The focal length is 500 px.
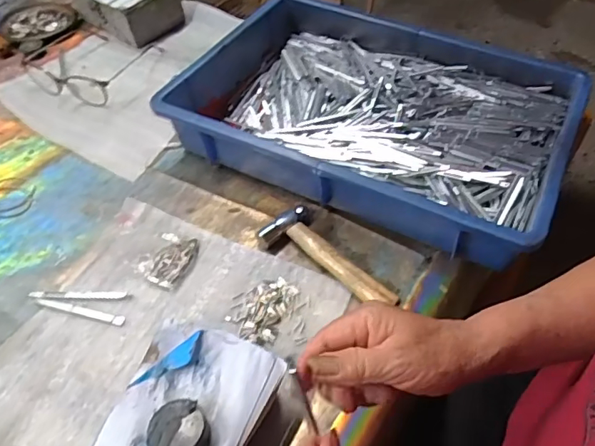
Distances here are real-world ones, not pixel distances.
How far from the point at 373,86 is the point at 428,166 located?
0.151m

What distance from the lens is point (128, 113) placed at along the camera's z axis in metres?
0.648

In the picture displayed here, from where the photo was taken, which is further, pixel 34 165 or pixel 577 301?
pixel 34 165

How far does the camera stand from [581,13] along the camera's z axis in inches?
56.03

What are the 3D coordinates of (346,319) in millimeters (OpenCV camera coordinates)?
(34, 62, 326)

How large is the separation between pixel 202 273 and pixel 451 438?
0.288 meters

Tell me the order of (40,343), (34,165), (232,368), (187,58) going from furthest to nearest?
(187,58), (34,165), (40,343), (232,368)

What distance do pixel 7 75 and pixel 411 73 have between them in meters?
0.531

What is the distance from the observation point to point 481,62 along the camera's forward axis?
58.8cm

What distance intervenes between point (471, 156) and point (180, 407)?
36.7 cm

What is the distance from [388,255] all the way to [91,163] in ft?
1.175

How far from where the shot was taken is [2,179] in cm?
60.1

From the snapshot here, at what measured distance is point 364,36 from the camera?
663 millimetres

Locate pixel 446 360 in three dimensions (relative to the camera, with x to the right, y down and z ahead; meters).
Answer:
(0.093, 0.084, 0.304)

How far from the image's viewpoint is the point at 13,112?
0.661m

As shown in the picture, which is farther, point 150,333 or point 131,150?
point 131,150

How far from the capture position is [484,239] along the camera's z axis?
433mm

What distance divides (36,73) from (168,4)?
8.12 inches

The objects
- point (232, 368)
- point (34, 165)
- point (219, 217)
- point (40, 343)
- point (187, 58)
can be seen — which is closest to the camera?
point (232, 368)

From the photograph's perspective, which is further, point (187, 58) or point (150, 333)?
point (187, 58)

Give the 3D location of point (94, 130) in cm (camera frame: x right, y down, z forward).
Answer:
(-24.3, -11.6, 64.0)

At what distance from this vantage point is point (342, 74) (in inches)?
25.10

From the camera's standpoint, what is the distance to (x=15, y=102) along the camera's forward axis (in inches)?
26.20
